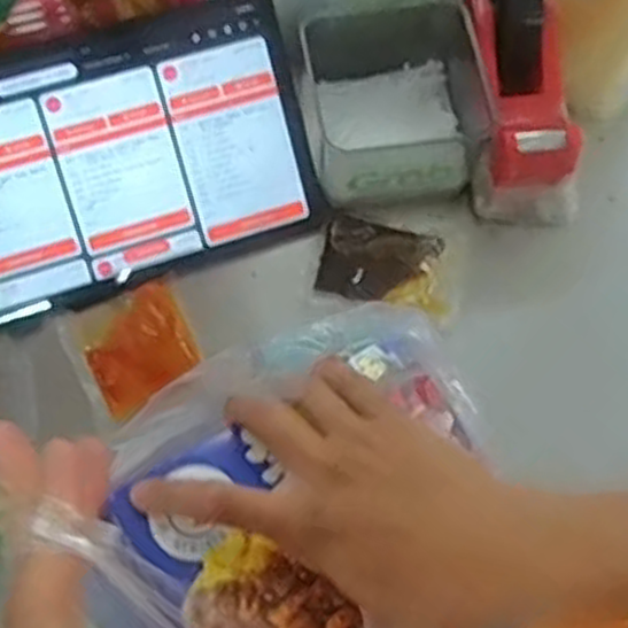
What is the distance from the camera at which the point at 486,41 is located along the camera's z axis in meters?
0.608

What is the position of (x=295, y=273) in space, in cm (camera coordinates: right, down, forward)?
(-1.3, -2.7, 61.1)

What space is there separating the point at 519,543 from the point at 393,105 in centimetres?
38.8

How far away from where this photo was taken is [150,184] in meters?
0.591

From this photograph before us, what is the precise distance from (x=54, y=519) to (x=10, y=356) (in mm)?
362

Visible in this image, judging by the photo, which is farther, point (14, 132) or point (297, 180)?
point (297, 180)

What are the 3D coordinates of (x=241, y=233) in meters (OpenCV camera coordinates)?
(-0.050, -0.055, 0.613)

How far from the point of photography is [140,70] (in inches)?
22.64

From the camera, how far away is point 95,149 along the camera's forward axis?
57.7 cm

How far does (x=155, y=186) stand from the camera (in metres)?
0.592

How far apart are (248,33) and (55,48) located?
0.127m

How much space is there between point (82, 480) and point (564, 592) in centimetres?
19.2

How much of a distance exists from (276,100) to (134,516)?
312 mm

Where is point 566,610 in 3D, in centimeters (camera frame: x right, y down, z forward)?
(9.4, 11.1, 34.6)

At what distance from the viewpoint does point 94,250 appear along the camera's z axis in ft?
1.935

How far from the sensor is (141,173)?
588 millimetres

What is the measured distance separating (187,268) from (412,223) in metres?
0.161

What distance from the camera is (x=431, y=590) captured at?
362mm

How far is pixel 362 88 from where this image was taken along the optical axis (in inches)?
25.98
